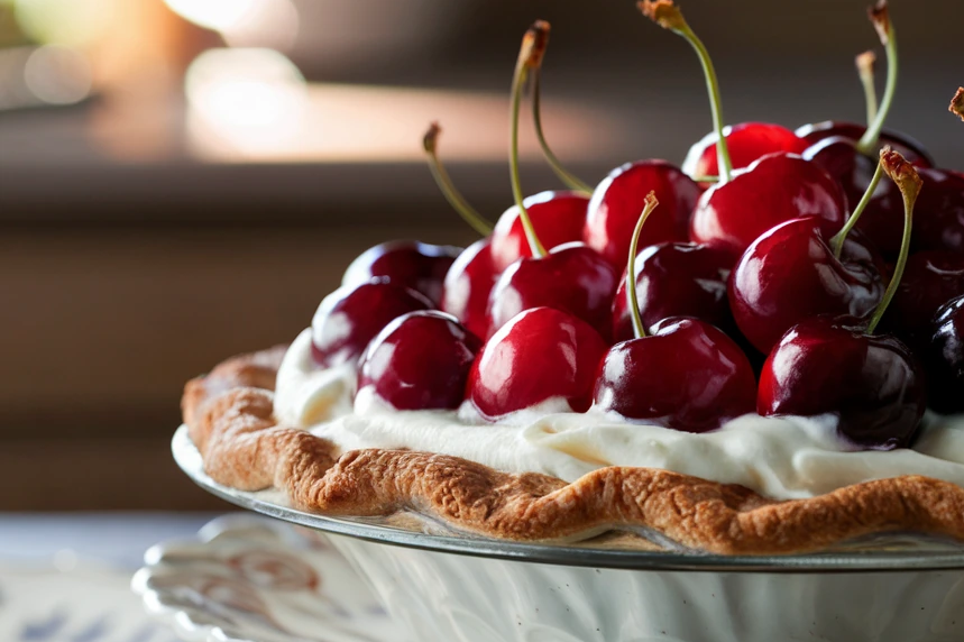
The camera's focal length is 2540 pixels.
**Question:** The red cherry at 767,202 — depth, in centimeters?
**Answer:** 45.6

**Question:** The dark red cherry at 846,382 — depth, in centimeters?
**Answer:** 41.8

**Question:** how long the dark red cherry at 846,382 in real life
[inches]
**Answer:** 1.1

